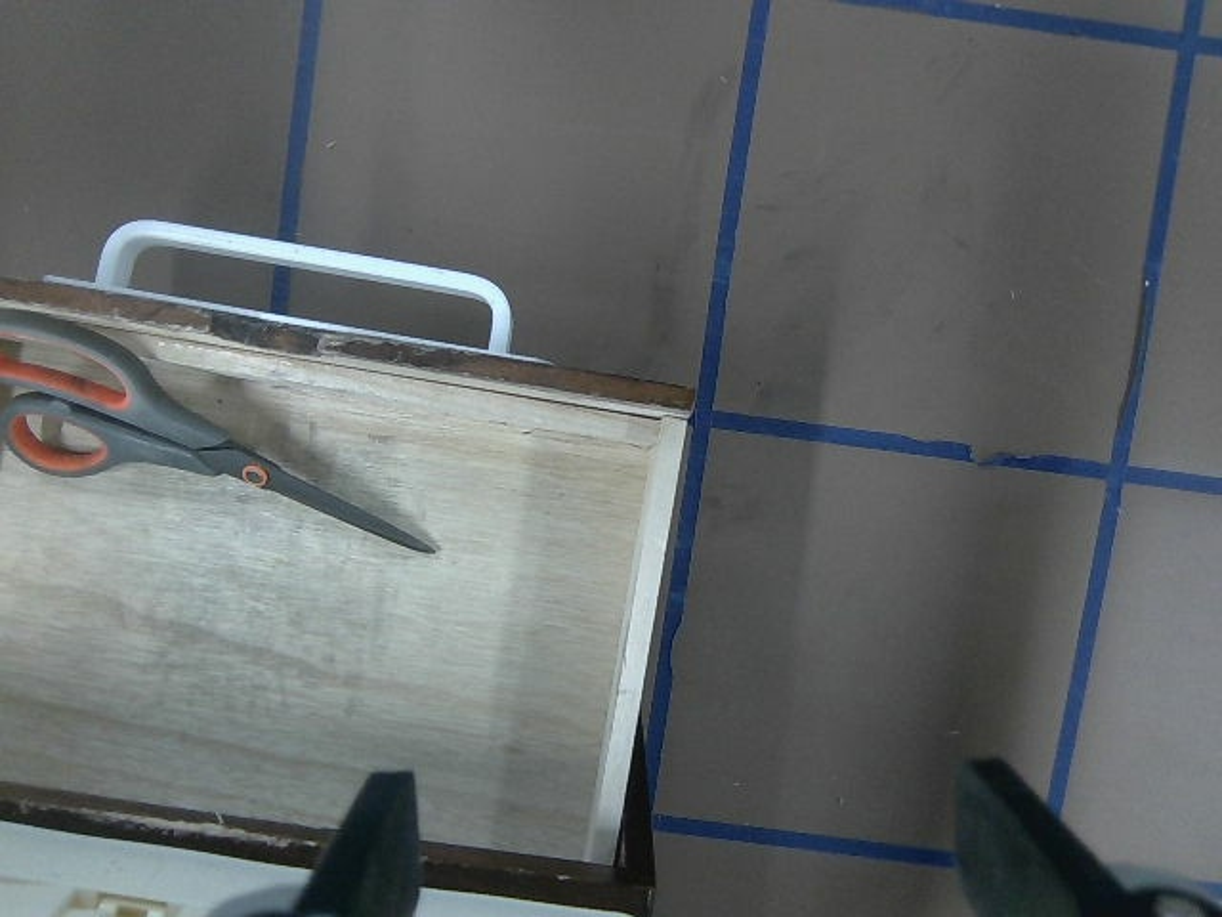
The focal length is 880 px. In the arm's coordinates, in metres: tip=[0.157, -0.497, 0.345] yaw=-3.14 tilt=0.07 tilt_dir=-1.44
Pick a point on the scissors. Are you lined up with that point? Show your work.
Scissors: at (142, 428)
Going straight down, the gripper lands at: (652, 597)
Gap right in the image ≈ -0.205 m
Gap up in the image ≈ 0.067 m
Image right, in the arm's axes = (cos(yaw), sin(yaw)) = (cos(-3.14), sin(-3.14)) = (-1.000, -0.002)
Image up, in the arm's axes = (-sin(yaw), cos(yaw)) = (0.002, -1.000)
Move = gap right × image right + gap up × image up = -0.205 × (-1.000, -0.002) + 0.067 × (0.002, -1.000) = (0.205, -0.067) m
New position = tip + move = (0.157, -0.497) + (0.205, -0.067) = (0.362, -0.564) m
Distance to move = √(0.205² + (-0.067)²) = 0.216 m
Lined up (within 0.02 m)? 0.216 ≥ 0.02, so no
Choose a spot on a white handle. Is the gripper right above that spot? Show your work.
White handle: at (128, 239)
Going straight down, the gripper lands at: (652, 597)
Gap right in the image ≈ -0.209 m
Gap up in the image ≈ 0.144 m
Image right, in the arm's axes = (cos(yaw), sin(yaw)) = (cos(-3.14), sin(-3.14)) = (-1.000, -0.002)
Image up, in the arm's axes = (-sin(yaw), cos(yaw)) = (0.002, -1.000)
Move = gap right × image right + gap up × image up = -0.209 × (-1.000, -0.002) + 0.144 × (0.002, -1.000) = (0.209, -0.144) m
New position = tip + move = (0.157, -0.497) + (0.209, -0.144) = (0.366, -0.641) m
Distance to move = √(0.209² + (-0.144)²) = 0.254 m
Lined up (within 0.02 m)? 0.254 ≥ 0.02, so no
